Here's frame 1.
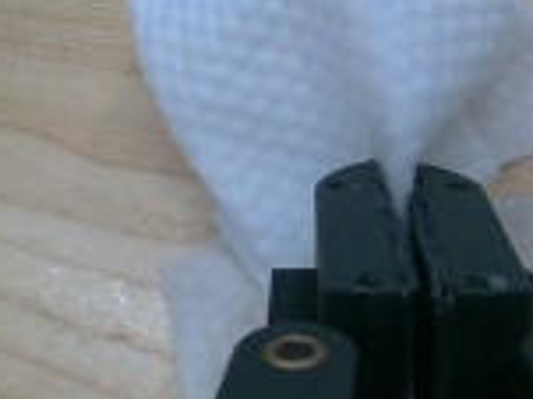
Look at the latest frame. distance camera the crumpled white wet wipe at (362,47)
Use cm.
9.9
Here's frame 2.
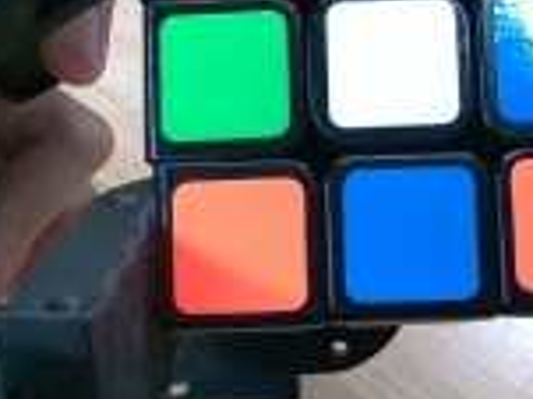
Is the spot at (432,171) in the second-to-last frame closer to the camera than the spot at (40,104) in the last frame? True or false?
True.
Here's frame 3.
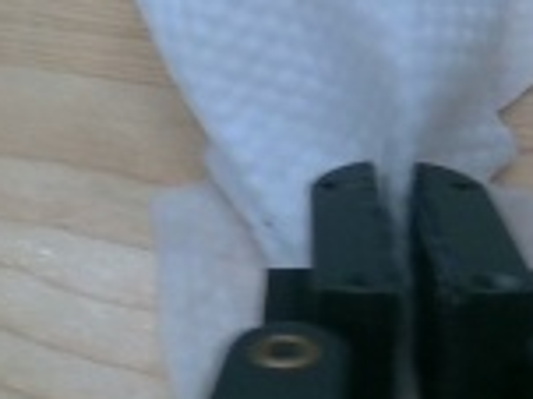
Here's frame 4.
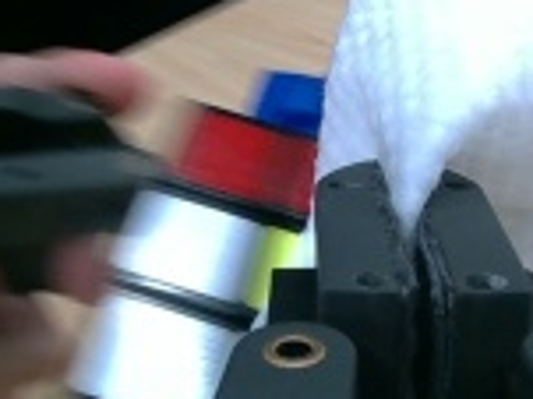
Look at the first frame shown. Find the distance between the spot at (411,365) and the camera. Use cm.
8.2
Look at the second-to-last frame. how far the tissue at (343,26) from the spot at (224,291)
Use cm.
3.8
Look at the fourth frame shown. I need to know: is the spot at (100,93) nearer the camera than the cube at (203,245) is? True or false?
False.
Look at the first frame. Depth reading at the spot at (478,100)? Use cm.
10.8
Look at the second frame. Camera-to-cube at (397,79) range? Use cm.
8.2
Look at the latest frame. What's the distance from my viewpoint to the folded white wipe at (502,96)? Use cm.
9.5
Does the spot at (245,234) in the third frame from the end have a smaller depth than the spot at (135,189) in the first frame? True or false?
True.
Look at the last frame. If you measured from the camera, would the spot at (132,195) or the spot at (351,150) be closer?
spot at (351,150)
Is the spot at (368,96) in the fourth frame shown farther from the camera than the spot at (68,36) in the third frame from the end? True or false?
False.
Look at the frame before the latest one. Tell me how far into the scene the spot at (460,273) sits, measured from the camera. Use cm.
7.4
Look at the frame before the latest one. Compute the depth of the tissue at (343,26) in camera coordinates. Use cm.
10.2
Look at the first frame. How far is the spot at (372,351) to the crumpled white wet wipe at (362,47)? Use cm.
4.3
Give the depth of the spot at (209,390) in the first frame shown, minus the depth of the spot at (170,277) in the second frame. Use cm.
2.1
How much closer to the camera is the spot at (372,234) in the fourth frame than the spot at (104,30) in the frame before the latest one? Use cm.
6.7
